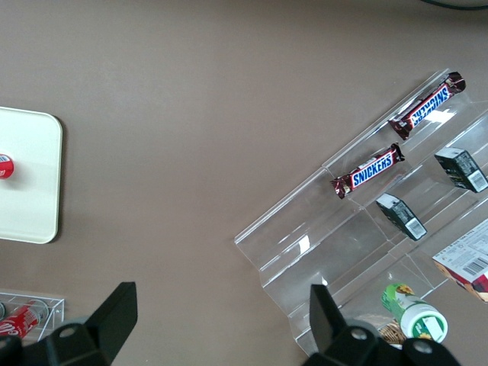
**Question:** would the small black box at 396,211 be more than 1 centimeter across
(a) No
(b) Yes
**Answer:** (b) Yes

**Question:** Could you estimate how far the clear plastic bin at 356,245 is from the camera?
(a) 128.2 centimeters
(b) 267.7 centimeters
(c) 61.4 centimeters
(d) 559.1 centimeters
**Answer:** (c) 61.4 centimeters

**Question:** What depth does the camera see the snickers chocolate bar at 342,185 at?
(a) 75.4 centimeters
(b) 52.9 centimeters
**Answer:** (b) 52.9 centimeters

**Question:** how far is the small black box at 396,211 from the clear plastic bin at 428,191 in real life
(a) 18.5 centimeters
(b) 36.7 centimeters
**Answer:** (a) 18.5 centimeters

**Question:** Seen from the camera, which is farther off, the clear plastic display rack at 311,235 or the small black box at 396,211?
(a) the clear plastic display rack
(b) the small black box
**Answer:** (a) the clear plastic display rack

